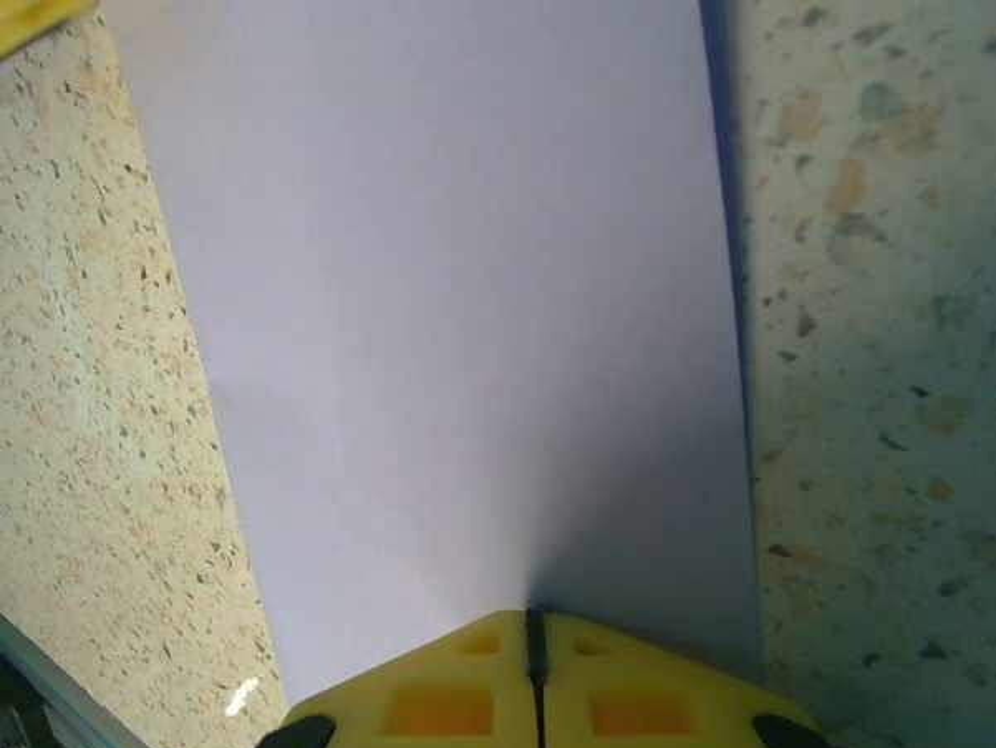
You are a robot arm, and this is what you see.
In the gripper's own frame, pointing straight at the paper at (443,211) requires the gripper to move up.
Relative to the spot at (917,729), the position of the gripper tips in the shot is higher.
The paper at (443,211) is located 61 millimeters from the end effector's fingertips.
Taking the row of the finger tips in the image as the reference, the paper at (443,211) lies above it.
